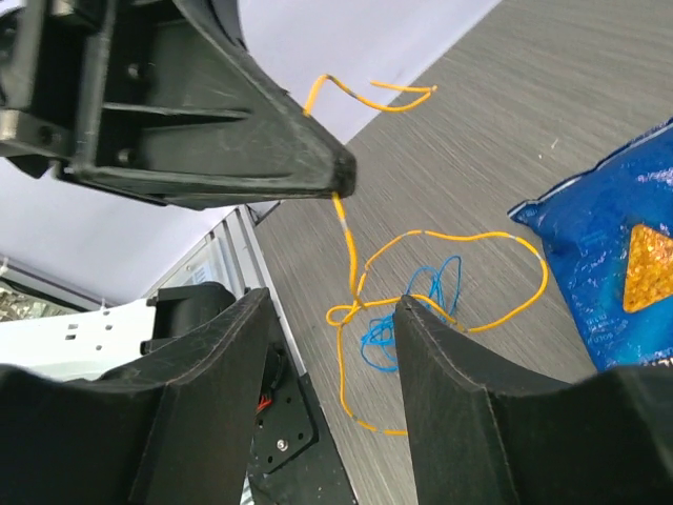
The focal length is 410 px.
> How far from the camera would you say the spot at (161, 387) is? I need it in cm. Format: JSON
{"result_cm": 6.2}
> What is the depth separation between the spot at (536, 278) and the spot at (285, 380), the farther of the two? I need it in cm. Format: JSON
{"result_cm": 9.0}
> What depth does the camera see the spot at (289, 214) at? I need it in cm. Format: JSON
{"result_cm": 58.3}
> what depth is the spot at (525, 430) at
I need it in cm. Format: JSON
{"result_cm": 5.1}
> From the camera's point of view, is the spot at (146, 64) more than 7 centimeters away? Format: JSON
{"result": true}
> Find the distance between the spot at (525, 430) and the spot at (146, 64). I need it in cm. Format: JSON
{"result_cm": 15.5}
> Using depth, how far is the spot at (335, 244) from the spot at (161, 387)? I need it in cm. Format: JSON
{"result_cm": 43.8}
> What's the distance from my viewpoint to the spot at (335, 244)? I need it in cm. Format: JSON
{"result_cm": 49.8}
